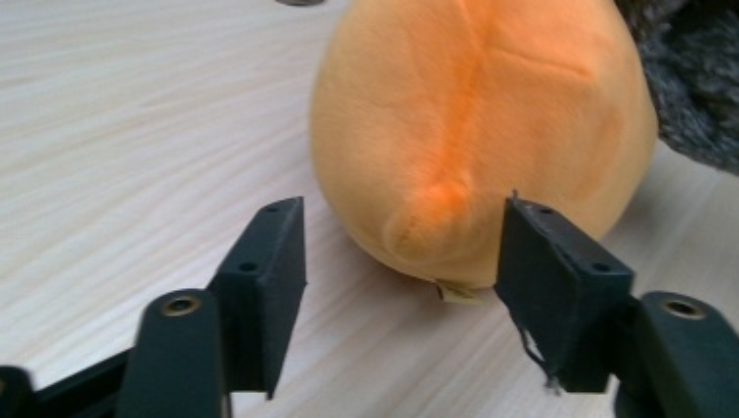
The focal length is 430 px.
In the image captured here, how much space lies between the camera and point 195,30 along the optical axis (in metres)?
0.30

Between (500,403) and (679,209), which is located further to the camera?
(679,209)

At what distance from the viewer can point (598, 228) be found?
4.95 inches

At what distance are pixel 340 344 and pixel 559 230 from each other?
97 millimetres

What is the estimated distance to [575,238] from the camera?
8.2 cm

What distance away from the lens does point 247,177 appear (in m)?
0.21

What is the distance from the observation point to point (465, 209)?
106 mm

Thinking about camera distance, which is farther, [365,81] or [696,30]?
[696,30]

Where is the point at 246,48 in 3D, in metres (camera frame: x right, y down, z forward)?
(-0.085, -0.111, 0.293)

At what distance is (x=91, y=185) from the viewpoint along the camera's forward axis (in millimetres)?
190

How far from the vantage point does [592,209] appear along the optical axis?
11.6 cm

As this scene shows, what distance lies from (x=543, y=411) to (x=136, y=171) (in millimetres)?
198

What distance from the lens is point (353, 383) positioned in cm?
14.5

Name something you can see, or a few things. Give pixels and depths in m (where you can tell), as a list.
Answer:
- orange plush (483,122): 0.116 m
- small pale tag (457,291)

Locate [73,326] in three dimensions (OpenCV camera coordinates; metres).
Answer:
(-0.102, 0.041, 0.146)

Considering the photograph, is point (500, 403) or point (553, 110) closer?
point (553, 110)

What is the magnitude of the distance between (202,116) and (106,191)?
0.07 metres

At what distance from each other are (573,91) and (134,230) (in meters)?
0.17
